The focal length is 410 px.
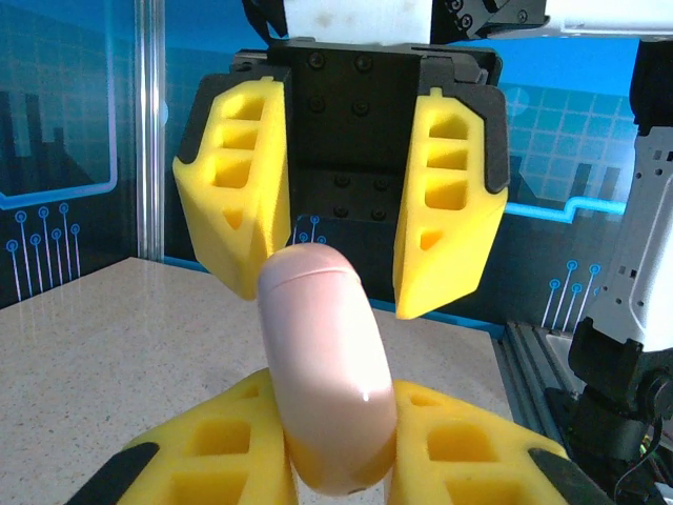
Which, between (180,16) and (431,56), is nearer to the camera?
(431,56)

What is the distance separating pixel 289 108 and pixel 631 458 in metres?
0.493

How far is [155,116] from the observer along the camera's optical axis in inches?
30.72

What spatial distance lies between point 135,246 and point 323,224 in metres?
0.396

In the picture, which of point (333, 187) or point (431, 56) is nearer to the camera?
point (431, 56)

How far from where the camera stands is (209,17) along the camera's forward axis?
2.387ft

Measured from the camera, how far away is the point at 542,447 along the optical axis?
0.201ft

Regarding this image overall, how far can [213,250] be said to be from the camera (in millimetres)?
104

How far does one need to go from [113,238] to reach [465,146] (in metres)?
0.806

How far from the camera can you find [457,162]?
0.112m

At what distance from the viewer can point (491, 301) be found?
743mm

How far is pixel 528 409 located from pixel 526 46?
53.5 cm

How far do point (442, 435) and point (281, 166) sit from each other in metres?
0.089

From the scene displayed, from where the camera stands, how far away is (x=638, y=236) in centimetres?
36.2

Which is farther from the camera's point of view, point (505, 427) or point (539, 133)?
point (539, 133)

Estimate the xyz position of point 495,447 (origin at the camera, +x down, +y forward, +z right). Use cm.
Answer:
(3.0, 6.2, 2.4)

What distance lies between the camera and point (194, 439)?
2.55 inches

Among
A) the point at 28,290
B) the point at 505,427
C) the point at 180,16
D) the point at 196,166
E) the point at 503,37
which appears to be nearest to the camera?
the point at 505,427

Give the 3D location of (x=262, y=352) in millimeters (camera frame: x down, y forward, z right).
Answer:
(137, 553, -100)

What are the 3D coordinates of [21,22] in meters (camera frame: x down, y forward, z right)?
(-0.306, 0.543, -0.421)

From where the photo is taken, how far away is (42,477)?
0.336 meters

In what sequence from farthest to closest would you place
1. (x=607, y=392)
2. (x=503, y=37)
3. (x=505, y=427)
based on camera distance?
1. (x=607, y=392)
2. (x=503, y=37)
3. (x=505, y=427)

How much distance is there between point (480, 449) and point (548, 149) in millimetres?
705
